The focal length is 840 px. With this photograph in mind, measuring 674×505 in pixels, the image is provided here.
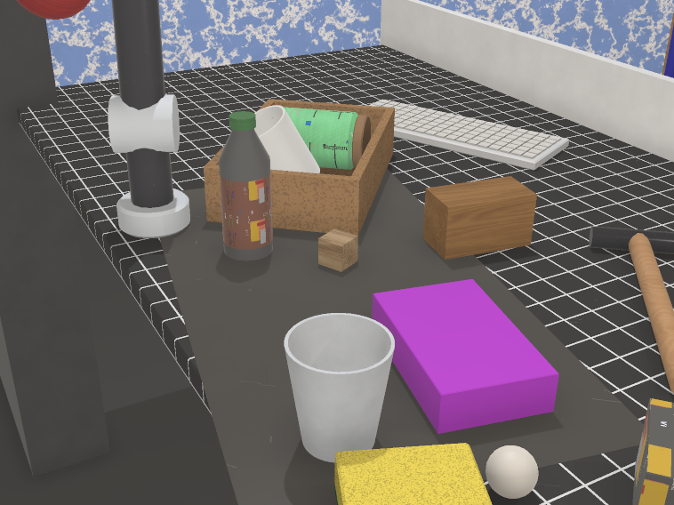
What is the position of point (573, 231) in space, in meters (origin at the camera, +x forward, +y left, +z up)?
(1.076, -0.301, 0.027)

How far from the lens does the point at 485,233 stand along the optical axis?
100.8 centimetres

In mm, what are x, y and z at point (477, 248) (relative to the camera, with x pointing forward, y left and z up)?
(1013, -169, 5)

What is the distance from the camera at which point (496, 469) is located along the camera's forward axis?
25.04 inches

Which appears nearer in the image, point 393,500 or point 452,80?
point 393,500

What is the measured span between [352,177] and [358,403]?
43.7cm

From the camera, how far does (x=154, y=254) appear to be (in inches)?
39.79

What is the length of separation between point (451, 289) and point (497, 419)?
16.6cm

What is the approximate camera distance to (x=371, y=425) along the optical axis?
67.7cm

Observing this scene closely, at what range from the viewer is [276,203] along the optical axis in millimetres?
1062

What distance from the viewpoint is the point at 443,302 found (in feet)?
2.730

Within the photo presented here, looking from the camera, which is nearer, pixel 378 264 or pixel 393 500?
pixel 393 500

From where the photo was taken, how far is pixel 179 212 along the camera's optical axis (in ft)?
3.445

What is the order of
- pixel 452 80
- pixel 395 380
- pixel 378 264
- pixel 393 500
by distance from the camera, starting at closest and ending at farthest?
pixel 393 500 < pixel 395 380 < pixel 378 264 < pixel 452 80

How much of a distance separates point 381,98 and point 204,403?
36.41 inches

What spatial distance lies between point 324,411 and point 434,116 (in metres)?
0.878

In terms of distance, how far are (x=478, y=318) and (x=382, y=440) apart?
0.545ft

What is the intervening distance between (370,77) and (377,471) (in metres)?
1.204

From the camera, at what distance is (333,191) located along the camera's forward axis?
1038 mm

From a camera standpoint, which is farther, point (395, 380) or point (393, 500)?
point (395, 380)

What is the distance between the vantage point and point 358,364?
0.715 metres

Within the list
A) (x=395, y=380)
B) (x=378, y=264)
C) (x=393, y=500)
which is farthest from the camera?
(x=378, y=264)

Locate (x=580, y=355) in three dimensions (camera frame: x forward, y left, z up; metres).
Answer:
(0.827, -0.239, -0.101)
